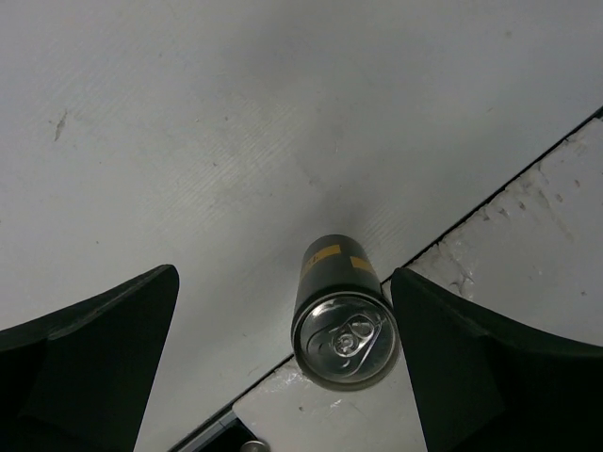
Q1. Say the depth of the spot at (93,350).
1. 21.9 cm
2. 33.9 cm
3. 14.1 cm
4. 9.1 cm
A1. 4. 9.1 cm

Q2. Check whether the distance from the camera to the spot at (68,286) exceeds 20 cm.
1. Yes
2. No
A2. 1. Yes

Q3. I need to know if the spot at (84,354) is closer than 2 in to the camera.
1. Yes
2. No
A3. 2. No

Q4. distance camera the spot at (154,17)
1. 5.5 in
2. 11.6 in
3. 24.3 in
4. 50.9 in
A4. 2. 11.6 in

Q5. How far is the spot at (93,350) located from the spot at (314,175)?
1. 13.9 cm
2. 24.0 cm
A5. 2. 24.0 cm

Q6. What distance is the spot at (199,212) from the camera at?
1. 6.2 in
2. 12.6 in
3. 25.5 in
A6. 2. 12.6 in

